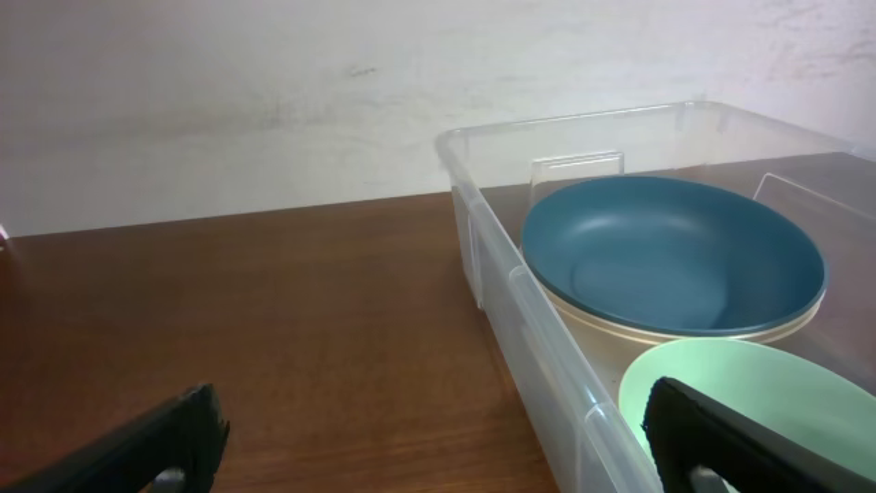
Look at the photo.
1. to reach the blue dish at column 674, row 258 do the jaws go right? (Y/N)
Y
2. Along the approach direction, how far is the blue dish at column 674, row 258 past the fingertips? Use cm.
27.0cm
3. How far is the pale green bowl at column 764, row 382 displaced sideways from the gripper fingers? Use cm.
right: 17.8cm
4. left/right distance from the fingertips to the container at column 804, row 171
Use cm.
right: 28.3cm
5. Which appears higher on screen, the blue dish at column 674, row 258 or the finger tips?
the blue dish at column 674, row 258
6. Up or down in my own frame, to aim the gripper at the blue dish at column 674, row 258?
down
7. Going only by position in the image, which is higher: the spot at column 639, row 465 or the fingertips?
the fingertips
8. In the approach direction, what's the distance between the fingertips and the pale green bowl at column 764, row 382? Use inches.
4.4in
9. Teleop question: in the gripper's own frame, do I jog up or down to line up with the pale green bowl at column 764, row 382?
down
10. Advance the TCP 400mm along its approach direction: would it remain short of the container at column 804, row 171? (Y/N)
N
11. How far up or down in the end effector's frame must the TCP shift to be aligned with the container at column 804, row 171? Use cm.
down: 2.5cm
